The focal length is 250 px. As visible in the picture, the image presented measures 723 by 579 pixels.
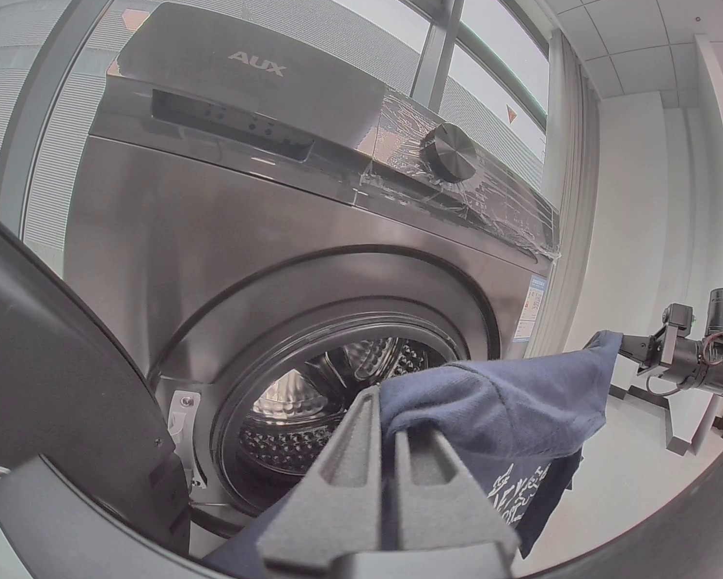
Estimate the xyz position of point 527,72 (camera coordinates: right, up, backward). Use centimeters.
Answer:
(120.8, 156.1, -117.4)

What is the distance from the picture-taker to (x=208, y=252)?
16.2 centimetres

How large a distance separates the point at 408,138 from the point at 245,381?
25.2 cm

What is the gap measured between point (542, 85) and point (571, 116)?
15.02 inches

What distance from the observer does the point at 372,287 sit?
233 millimetres

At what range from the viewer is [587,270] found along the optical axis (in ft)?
5.902

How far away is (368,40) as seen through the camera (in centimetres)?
80.3

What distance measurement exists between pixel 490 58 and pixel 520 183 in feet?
5.113

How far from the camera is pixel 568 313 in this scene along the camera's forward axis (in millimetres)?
1783

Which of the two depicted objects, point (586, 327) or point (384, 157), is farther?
point (586, 327)

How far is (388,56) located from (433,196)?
1.195 m

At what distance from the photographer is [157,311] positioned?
0.157 metres

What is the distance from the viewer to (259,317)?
19.8 cm

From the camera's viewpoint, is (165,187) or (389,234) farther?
(389,234)

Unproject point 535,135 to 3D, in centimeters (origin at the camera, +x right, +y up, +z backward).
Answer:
(131.1, 113.8, -140.1)

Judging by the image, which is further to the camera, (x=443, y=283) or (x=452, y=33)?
(x=452, y=33)

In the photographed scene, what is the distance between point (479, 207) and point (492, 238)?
5.1 centimetres

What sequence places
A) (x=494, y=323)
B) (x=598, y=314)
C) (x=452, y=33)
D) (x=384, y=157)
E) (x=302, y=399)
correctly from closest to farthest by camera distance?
(x=384, y=157) → (x=494, y=323) → (x=302, y=399) → (x=452, y=33) → (x=598, y=314)

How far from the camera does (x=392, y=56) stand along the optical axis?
87.6 centimetres

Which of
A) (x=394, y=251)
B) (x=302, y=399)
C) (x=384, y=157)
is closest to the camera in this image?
(x=384, y=157)

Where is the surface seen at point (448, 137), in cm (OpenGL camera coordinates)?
(8.1, 14.1, -20.0)

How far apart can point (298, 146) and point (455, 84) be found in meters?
1.375

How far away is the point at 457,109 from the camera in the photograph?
1.037m
